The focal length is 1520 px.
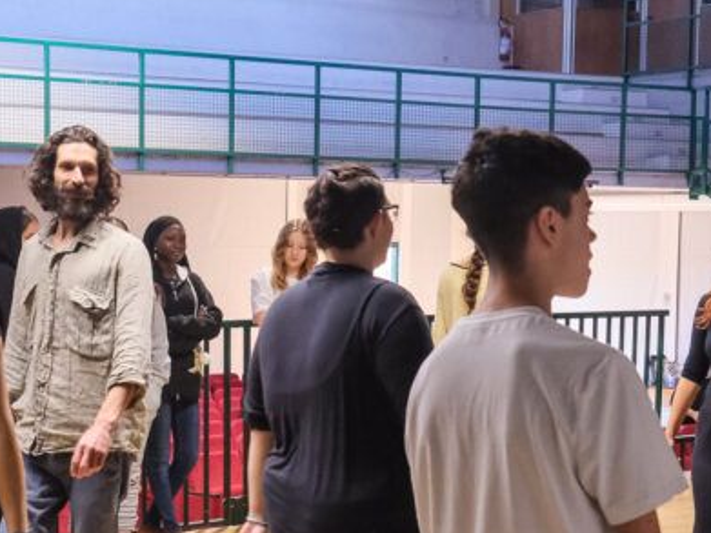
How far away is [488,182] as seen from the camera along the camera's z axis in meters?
2.36

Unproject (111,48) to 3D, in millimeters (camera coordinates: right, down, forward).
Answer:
(-2750, -2448, 17545)

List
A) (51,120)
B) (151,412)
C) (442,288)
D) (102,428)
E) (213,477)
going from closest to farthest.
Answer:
(102,428) < (151,412) < (442,288) < (213,477) < (51,120)

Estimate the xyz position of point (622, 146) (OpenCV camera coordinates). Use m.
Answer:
(3.53, -1.57, 20.22)

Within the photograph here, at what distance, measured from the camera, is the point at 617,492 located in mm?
2159

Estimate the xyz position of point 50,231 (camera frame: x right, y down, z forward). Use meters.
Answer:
(-1.01, -0.11, 5.10)

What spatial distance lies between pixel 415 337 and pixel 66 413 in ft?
6.48

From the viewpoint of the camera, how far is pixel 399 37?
76.4ft

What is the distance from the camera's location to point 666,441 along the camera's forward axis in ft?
7.34

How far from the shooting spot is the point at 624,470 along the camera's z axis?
215 cm

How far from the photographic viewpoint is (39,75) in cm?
1764

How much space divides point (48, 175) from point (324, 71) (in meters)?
16.5

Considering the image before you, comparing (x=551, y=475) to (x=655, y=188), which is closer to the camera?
(x=551, y=475)

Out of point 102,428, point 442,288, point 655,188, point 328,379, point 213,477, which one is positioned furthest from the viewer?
point 655,188

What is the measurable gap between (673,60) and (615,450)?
71.6 ft

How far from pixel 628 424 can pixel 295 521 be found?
134 cm

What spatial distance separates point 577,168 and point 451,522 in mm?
592

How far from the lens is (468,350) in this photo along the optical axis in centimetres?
228

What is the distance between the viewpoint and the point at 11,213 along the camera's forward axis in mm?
6128

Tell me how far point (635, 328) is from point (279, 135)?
10.2 m

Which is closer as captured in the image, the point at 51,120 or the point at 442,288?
the point at 442,288

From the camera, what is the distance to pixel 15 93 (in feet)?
57.6
